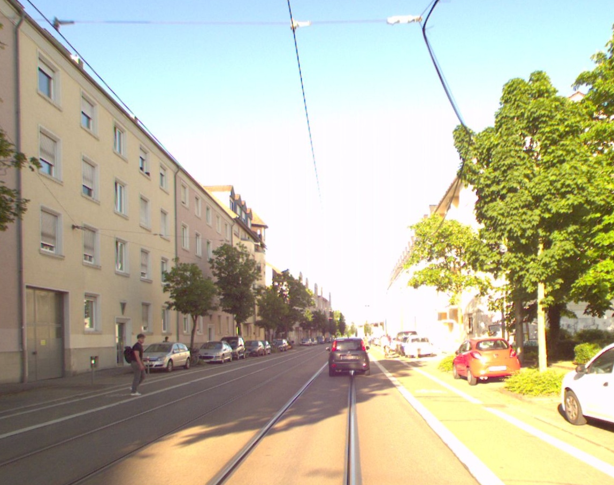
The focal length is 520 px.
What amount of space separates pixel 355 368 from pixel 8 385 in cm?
1195

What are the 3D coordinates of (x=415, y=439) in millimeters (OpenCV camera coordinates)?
(1572, 2796, 7042)

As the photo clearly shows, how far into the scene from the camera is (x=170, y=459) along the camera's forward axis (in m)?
6.31

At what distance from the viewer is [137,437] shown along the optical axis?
7840 millimetres

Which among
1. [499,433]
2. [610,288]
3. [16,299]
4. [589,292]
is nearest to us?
[499,433]

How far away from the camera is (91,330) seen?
25.1 meters

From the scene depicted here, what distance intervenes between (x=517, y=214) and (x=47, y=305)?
19097 mm

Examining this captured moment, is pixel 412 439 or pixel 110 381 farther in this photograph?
pixel 110 381

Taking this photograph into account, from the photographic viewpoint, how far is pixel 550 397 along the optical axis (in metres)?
10.9

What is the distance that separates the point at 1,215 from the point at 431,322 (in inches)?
1577

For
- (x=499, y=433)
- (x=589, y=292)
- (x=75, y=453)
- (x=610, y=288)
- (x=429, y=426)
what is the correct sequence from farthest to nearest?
(x=589, y=292)
(x=610, y=288)
(x=429, y=426)
(x=499, y=433)
(x=75, y=453)

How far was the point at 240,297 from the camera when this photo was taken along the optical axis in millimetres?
44357

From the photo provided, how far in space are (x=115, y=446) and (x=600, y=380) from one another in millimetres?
7313

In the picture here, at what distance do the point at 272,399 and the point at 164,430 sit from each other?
398 cm

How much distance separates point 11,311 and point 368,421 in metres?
16.1

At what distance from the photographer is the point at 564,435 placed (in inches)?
287

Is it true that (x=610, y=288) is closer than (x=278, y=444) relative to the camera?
No

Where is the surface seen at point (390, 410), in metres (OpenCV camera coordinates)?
(1.67, 3.28, 9.74)

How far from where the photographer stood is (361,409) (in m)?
10.1

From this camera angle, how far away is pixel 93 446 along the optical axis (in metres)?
7.28

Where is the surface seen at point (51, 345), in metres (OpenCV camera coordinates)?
(-10.62, 4.37, 22.22)

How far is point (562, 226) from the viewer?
12.5 metres
